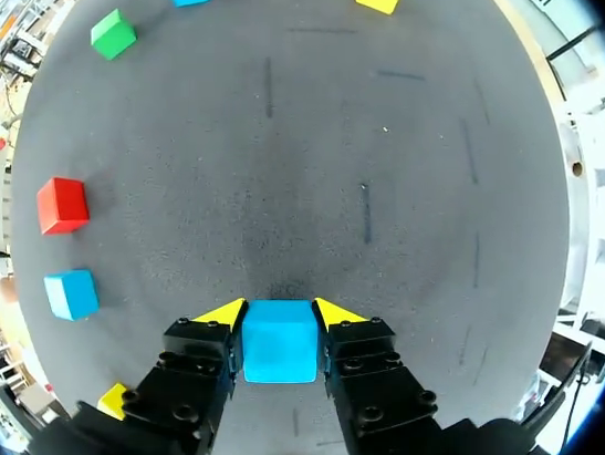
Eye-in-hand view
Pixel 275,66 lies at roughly 0.111 m from the camera.
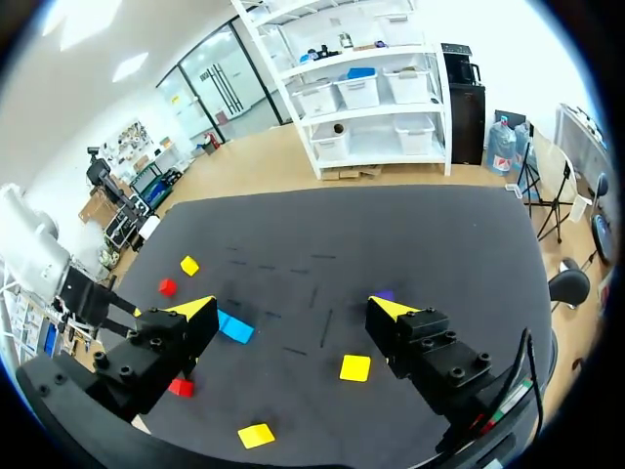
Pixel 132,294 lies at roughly 0.497 m from the camera.
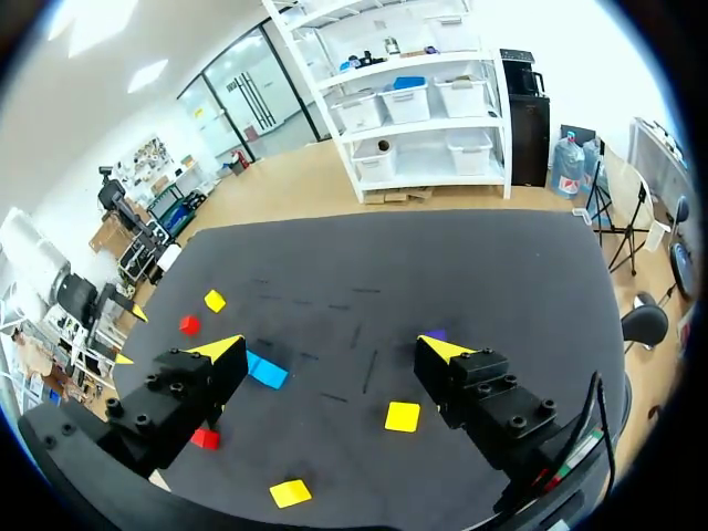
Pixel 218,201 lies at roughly 3.364 m from the camera.
